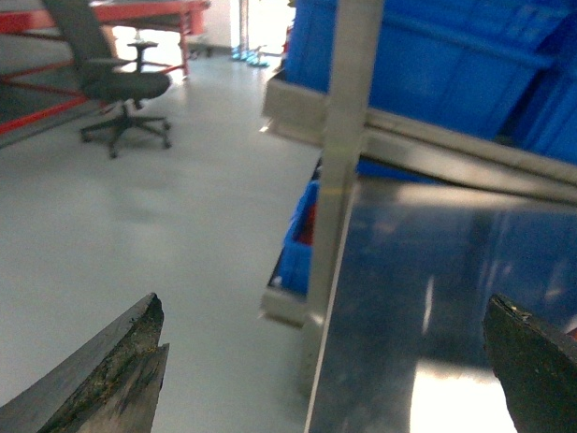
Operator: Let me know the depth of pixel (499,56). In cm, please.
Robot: Roughly 67.0 centimetres from the viewpoint.
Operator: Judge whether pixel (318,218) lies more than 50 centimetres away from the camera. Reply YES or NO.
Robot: YES
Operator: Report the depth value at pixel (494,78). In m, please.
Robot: I'd estimate 0.692 metres.
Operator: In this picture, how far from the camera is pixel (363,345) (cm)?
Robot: Looks like 37.2 centimetres.
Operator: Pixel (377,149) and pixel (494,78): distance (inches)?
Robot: About 10.1 inches apart.
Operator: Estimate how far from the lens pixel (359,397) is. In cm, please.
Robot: 32.3 centimetres from the camera.
